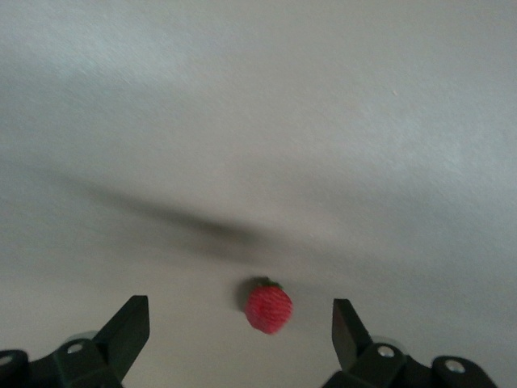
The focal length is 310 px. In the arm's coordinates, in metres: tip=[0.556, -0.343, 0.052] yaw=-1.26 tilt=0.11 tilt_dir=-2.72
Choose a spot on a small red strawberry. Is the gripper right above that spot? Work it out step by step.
Small red strawberry: pixel (268, 310)
Going straight down, the gripper lands at: (245, 270)
Error right in the picture ≈ 0.015 m
Error up in the picture ≈ -0.021 m
Picture right, in the arm's axes = (cos(yaw), sin(yaw)) = (cos(-1.26), sin(-1.26)) = (0.306, -0.952)
Picture up, in the arm's axes = (-sin(yaw), cos(yaw)) = (0.952, 0.306)
Move = error right · picture right + error up · picture up = 0.015 · (0.306, -0.952) + (-0.021) · (0.952, 0.306) = (-0.015, -0.021) m
Target = tip + move = (0.556, -0.343) + (-0.015, -0.021) = (0.541, -0.364) m
Length of the move = √((-0.015)² + (-0.021)²) = 0.026 m
Lined up (within 0.02 m)? 0.026 ≥ 0.02, so no
